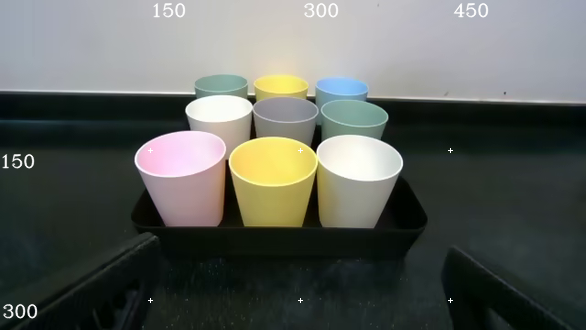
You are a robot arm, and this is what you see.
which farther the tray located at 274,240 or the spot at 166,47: The spot at 166,47
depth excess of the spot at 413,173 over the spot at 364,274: 14.4 cm
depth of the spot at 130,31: 45.4 cm
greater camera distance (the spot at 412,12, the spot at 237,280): The spot at 412,12
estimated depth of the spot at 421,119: 52.4 cm
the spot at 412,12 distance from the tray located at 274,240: 38.9 cm
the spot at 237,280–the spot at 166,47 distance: 38.4 cm
